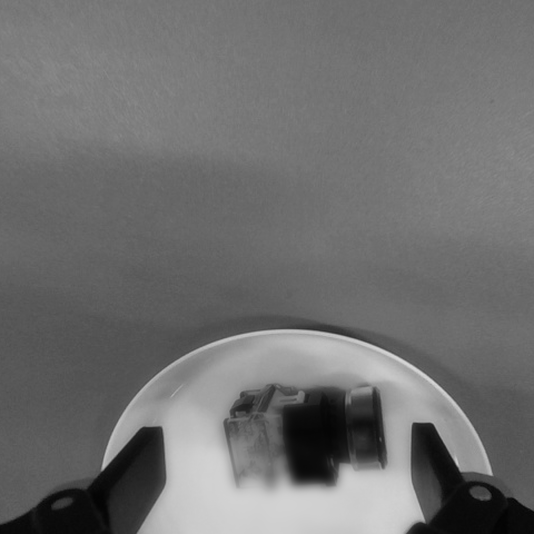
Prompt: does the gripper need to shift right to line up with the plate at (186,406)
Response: No.

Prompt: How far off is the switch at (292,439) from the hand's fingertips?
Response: Approximately 0.017 m.

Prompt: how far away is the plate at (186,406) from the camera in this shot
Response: Approximately 0.208 m.

